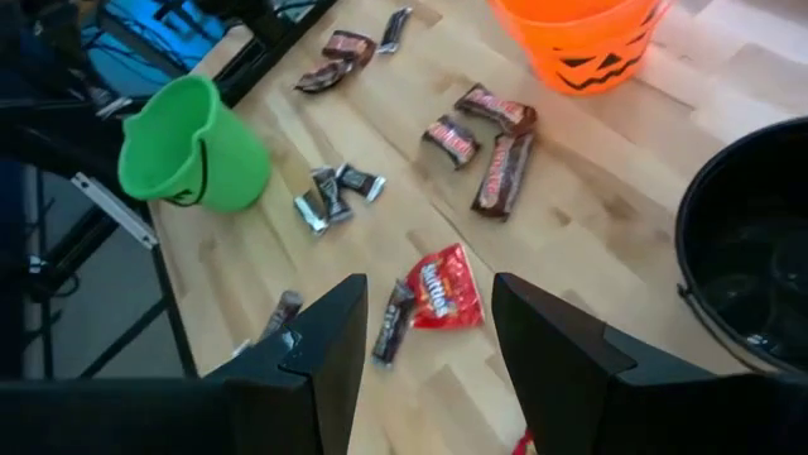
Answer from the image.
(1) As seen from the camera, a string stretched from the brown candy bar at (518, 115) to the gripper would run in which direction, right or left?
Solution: left
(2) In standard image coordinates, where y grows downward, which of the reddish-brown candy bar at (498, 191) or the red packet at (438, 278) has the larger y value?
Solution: the red packet
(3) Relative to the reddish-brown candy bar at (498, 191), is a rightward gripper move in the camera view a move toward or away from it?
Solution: toward
